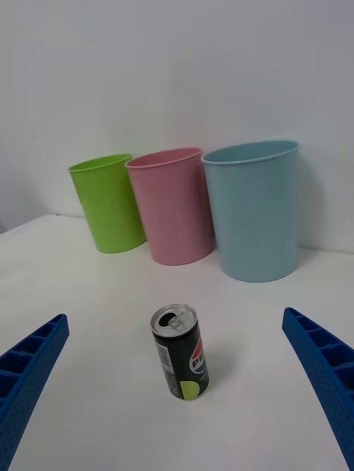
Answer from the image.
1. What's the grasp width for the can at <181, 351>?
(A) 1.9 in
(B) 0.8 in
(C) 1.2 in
A
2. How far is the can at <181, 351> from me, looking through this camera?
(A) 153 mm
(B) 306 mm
B
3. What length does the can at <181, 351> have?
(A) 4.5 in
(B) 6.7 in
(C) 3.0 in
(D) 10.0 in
A
